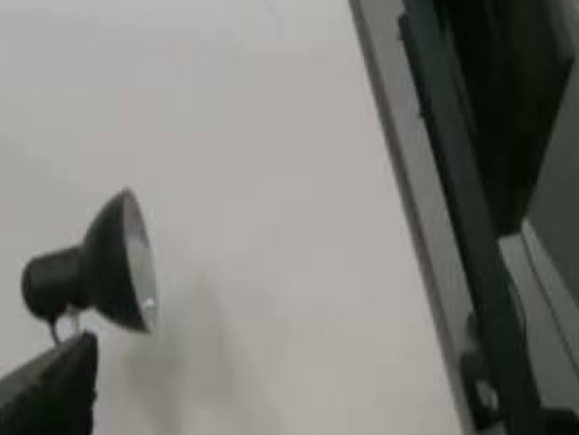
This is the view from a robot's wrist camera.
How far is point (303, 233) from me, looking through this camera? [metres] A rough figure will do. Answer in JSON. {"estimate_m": 0.91}
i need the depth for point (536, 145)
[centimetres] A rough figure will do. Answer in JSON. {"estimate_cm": 101}
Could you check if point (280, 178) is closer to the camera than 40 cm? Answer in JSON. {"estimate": false}
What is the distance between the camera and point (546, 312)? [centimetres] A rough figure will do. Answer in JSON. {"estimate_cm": 277}
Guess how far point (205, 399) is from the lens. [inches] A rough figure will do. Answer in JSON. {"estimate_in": 37}
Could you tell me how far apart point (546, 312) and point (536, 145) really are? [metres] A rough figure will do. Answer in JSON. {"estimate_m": 1.93}
